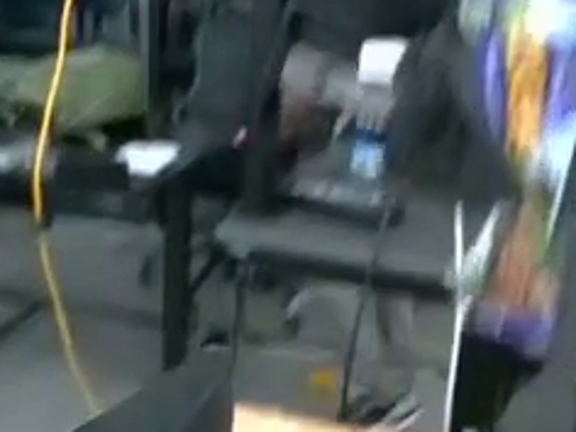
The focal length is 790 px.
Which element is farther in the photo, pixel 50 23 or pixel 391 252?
pixel 50 23

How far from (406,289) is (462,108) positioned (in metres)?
0.718

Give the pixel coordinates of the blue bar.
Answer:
(528, 140)

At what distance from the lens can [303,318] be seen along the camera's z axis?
3.077 metres

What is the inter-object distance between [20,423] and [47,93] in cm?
96.0

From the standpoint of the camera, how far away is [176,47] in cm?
367.4

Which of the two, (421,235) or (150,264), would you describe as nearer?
(421,235)

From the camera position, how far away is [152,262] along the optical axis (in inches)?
138.13

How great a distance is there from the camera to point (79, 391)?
2504 millimetres

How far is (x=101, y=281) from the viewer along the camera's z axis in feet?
10.772

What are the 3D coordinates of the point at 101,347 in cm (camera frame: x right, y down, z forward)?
(-65.1, 46.2, 275.8)

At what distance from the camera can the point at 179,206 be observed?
2242 millimetres

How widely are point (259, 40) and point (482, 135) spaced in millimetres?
798

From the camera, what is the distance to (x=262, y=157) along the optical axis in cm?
110.8

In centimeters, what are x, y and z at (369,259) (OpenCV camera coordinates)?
(10.6, 5.8, 102.4)

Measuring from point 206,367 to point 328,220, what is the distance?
1.039m

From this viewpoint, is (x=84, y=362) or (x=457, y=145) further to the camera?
(x=84, y=362)

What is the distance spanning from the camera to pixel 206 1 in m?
3.600
